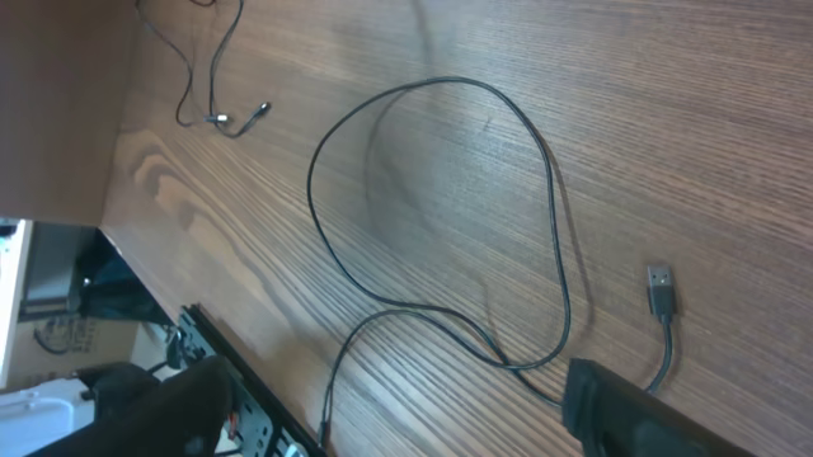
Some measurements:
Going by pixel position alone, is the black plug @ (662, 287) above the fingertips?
yes
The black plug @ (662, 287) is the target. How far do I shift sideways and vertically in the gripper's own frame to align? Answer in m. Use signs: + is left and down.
[-0.158, 0.066]
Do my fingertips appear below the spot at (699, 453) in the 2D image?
no
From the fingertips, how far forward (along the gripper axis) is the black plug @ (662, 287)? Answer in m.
0.141
